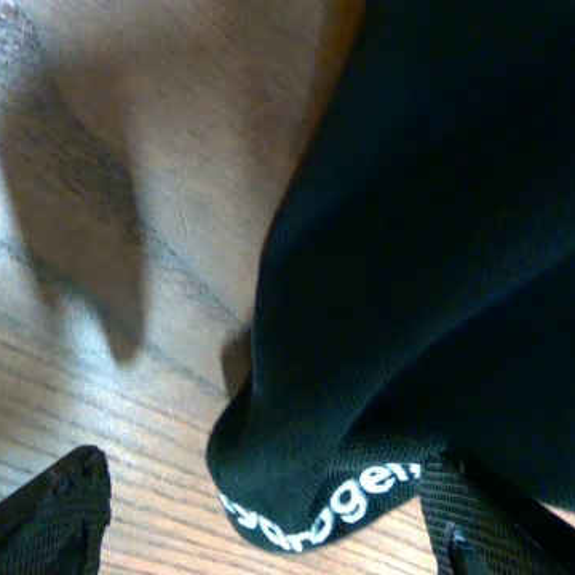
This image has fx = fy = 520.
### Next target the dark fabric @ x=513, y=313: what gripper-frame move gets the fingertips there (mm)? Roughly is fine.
right: 48, up: 24 and forward: 17

